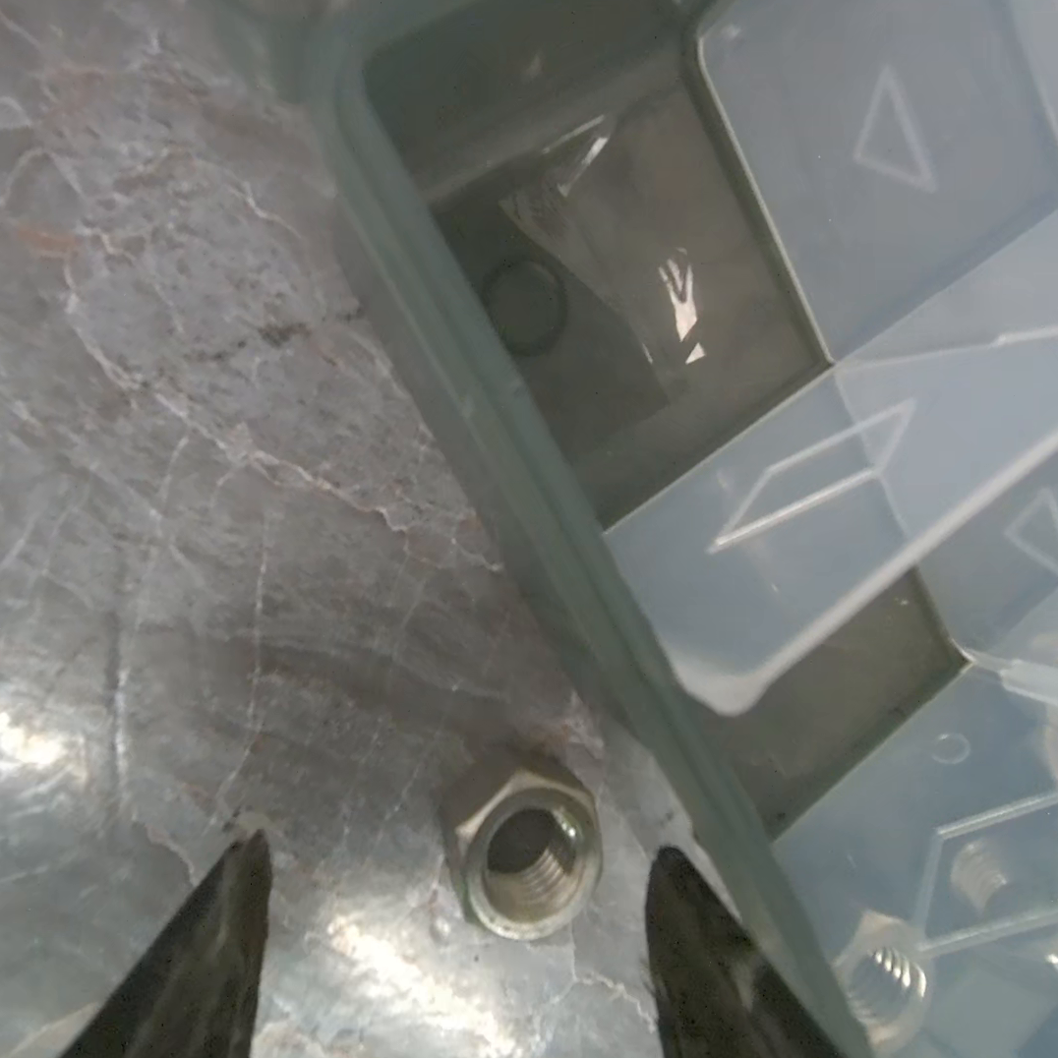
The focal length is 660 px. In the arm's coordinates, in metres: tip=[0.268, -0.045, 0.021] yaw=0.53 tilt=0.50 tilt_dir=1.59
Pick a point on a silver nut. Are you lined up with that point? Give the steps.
Silver nut: at (517, 807)
Spot straight below the gripper: (424, 820)
Error right in the image ~ 0.014 m
Error up in the image ~ 0.004 m
Image right, in the arm's axes = (cos(yaw), sin(yaw)) = (cos(0.53), sin(0.53)) = (0.863, 0.506)
Image up, in the arm's axes = (-sin(yaw), cos(yaw)) = (-0.506, 0.863)
Move = error right * image right + error up * image up = 0.014 * (0.863, 0.506) + 0.004 * (-0.506, 0.863) = (0.010, 0.011) m
New position = tip + move = (0.268, -0.045) + (0.010, 0.011) = (0.278, -0.034) m
Distance to move = sqrt(0.010**2 + 0.011**2) = 0.015 m
Lined up (within 0.02 m)? 0.015 < 0.02, so yes
